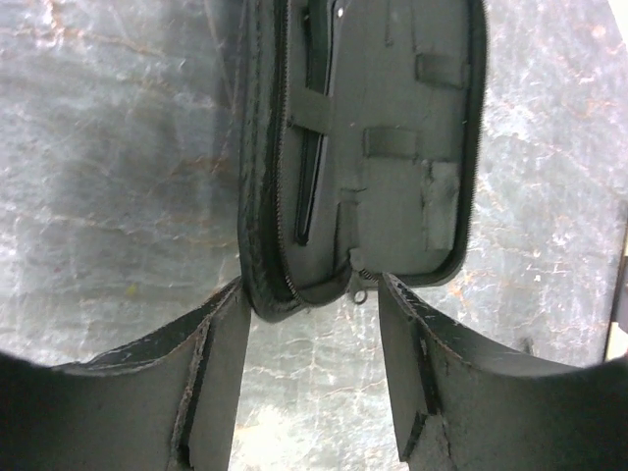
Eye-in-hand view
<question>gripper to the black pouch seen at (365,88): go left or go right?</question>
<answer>For the black pouch seen at (365,88), it's right.</answer>
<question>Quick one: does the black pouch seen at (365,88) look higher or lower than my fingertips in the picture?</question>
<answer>The black pouch seen at (365,88) is higher in the picture.</answer>
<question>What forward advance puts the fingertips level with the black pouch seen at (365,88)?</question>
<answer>Still 11.8 centimeters.</answer>
